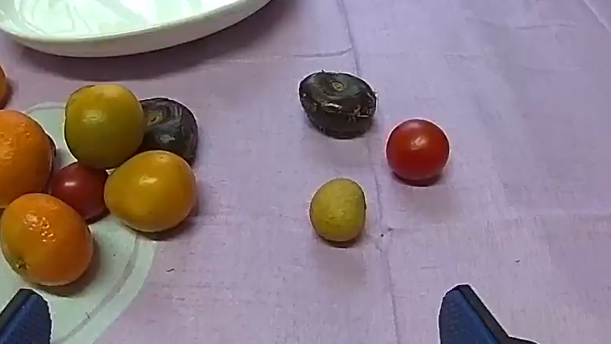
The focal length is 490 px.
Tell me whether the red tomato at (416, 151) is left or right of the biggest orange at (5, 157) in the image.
right

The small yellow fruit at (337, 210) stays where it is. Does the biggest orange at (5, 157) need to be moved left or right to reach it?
right

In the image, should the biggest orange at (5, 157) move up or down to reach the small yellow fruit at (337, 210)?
down

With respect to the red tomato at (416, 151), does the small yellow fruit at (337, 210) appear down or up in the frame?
down

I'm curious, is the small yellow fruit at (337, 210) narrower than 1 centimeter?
nope

